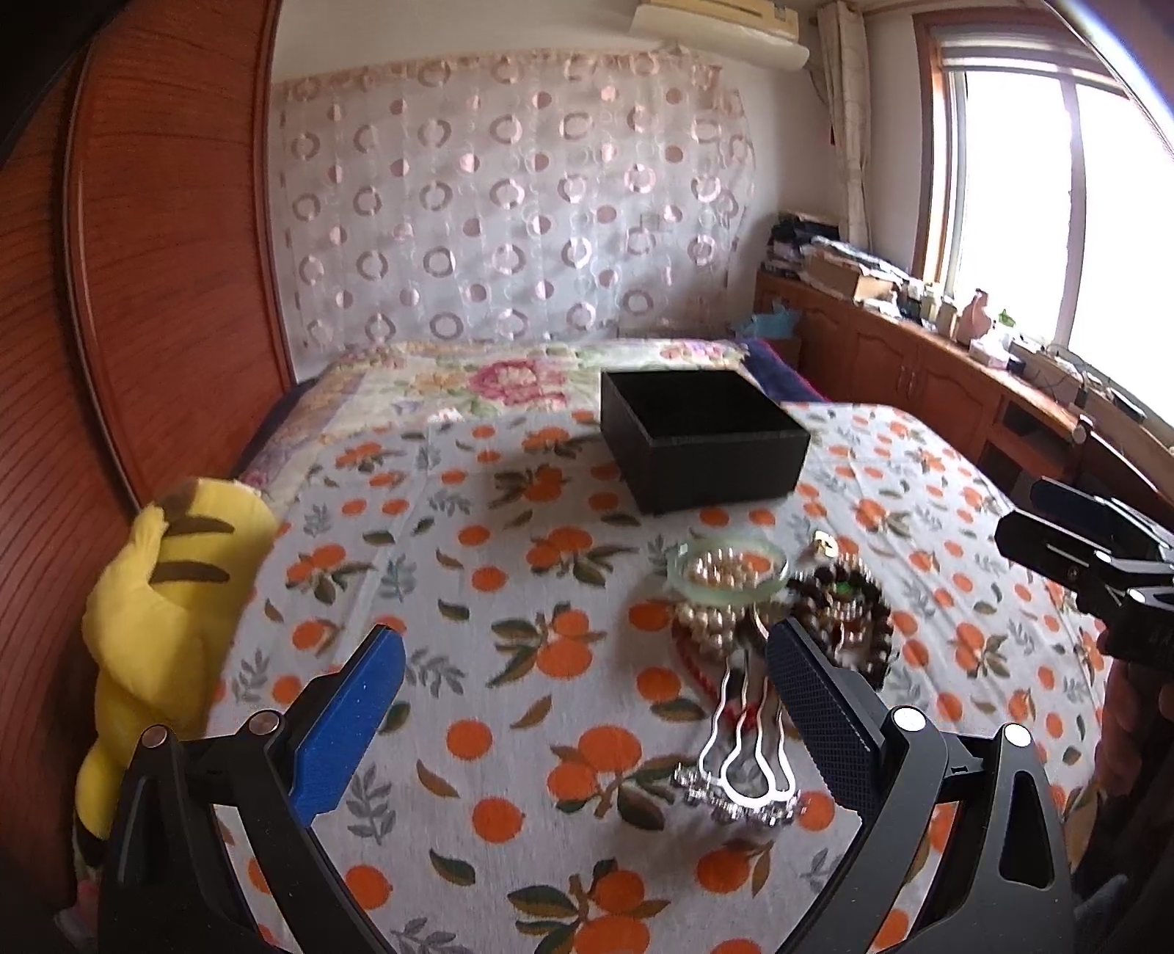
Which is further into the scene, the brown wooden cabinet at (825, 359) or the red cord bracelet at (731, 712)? The brown wooden cabinet
